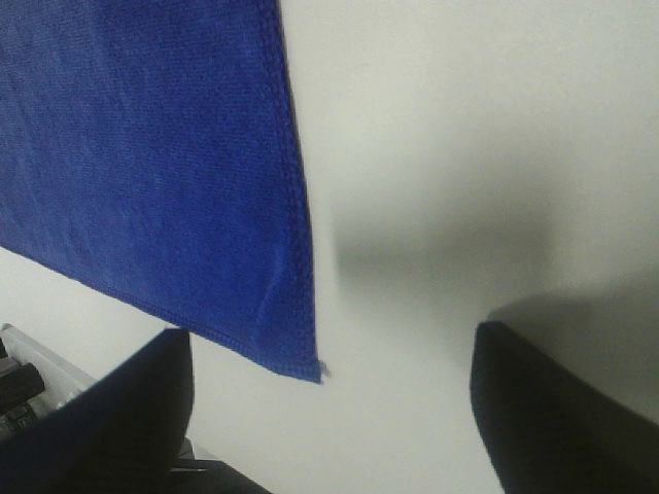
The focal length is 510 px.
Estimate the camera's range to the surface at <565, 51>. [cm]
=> I'd estimate 8.7 centimetres.
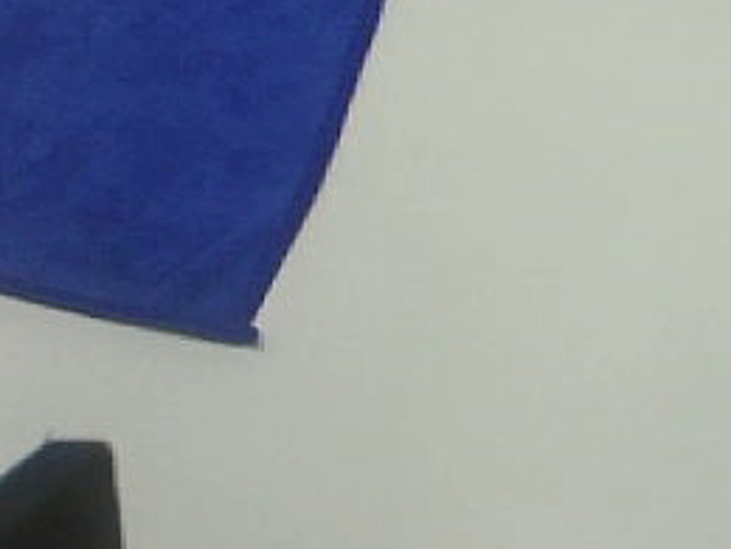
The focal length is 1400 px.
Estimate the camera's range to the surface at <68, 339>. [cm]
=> I'd estimate 39.1 centimetres.
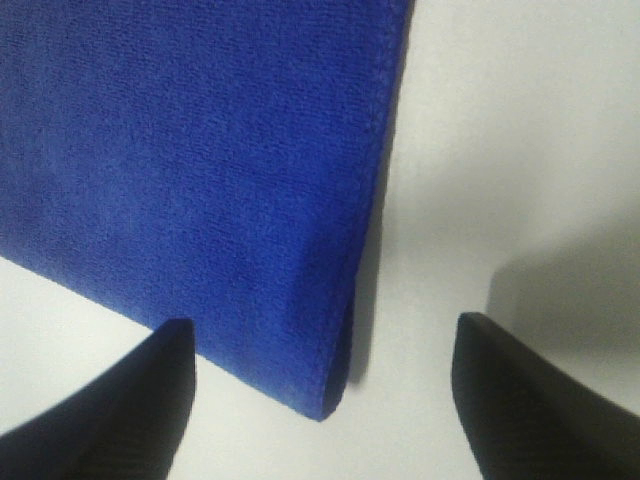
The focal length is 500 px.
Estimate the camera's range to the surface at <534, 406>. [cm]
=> I'd estimate 8.2 centimetres.
